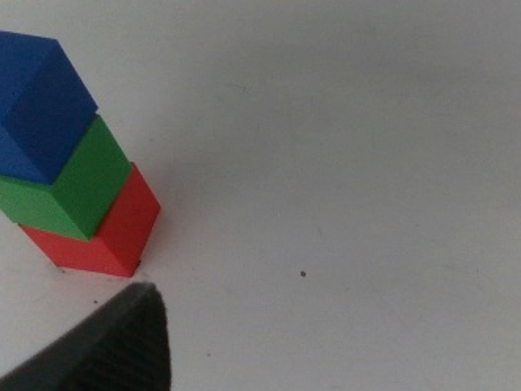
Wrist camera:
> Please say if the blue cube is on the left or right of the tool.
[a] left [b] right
a
